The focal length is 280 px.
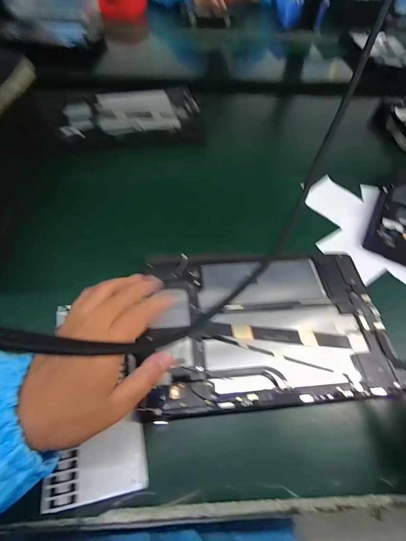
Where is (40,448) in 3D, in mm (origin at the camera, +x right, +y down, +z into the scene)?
(-96, 105, 163)

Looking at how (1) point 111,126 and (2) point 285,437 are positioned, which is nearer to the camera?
(2) point 285,437

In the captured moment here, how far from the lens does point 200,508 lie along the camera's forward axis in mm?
211

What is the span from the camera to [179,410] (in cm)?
23.3

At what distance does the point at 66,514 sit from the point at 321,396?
0.710ft

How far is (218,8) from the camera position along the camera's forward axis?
777 mm

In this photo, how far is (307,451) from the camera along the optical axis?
0.27 m

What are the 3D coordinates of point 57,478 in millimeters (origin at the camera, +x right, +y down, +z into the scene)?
(-111, 156, 210)

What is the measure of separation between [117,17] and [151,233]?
0.80 meters

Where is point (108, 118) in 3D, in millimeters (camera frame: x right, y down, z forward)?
(-162, -261, 455)

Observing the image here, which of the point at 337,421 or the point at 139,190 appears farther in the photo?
the point at 139,190

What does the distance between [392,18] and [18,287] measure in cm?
126.7

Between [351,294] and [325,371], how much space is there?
0.09 m

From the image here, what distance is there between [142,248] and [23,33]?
0.63 meters

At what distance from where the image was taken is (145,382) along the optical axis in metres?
0.19

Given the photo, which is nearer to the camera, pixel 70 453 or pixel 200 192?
pixel 70 453

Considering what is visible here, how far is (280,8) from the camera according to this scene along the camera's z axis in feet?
2.62

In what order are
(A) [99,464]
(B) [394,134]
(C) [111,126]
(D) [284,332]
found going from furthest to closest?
(B) [394,134] > (C) [111,126] > (D) [284,332] > (A) [99,464]

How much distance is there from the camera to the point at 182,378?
24.7 cm

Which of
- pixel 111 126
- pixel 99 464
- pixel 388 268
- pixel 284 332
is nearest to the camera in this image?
pixel 99 464

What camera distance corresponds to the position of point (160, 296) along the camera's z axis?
0.22m

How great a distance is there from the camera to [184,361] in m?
0.26

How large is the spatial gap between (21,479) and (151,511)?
0.10 meters
